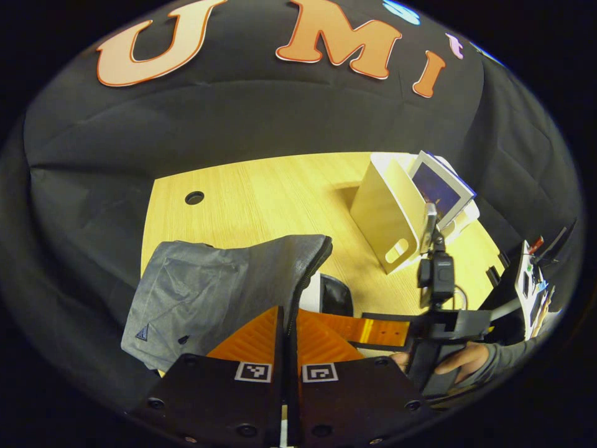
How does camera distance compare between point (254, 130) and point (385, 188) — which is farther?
point (254, 130)

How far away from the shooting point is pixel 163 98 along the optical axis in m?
0.33

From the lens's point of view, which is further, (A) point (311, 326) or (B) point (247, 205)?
(B) point (247, 205)

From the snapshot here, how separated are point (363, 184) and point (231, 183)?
0.38m

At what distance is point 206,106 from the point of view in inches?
16.03

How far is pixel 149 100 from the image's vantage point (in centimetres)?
31.0

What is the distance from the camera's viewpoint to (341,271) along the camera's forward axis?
44.1 centimetres

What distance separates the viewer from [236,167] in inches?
24.67

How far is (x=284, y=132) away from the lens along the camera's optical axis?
580mm

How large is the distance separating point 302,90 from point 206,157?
382 mm

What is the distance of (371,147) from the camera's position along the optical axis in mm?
753

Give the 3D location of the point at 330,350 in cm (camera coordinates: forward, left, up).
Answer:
(8.2, -1.8, -7.3)

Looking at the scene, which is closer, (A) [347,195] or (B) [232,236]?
(B) [232,236]

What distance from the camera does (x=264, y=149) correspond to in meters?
0.62

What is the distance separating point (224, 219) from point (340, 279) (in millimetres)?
332

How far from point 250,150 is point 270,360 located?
2.123 ft

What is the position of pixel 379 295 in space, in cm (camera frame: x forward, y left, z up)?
(41.0, -19.3, -18.8)
